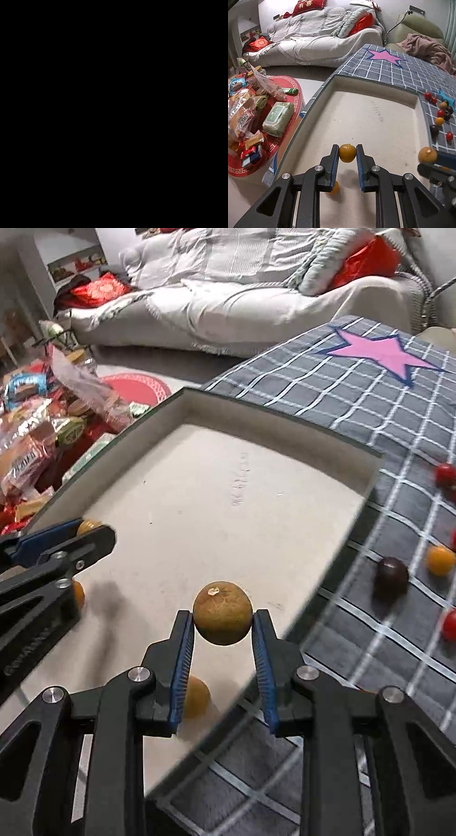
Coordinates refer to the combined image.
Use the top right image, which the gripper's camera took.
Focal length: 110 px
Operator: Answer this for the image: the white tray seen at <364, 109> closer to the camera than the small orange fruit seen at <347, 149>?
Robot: no
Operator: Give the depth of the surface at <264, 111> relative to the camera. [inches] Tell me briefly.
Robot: The camera depth at the surface at <264, 111> is 16.0 inches.
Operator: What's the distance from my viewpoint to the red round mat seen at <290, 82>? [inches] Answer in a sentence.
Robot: The z-distance from the camera to the red round mat seen at <290, 82> is 25.3 inches.
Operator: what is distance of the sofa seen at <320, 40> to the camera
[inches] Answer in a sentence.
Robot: Measured from the camera, the sofa seen at <320, 40> is 38.7 inches away.
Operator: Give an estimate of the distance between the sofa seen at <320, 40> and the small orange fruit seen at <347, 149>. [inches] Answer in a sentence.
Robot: The small orange fruit seen at <347, 149> lies at a distance from the sofa seen at <320, 40> of about 48.9 inches.
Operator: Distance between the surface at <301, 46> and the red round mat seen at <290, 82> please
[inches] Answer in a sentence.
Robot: The vector from the surface at <301, 46> to the red round mat seen at <290, 82> has a length of 29.0 inches.
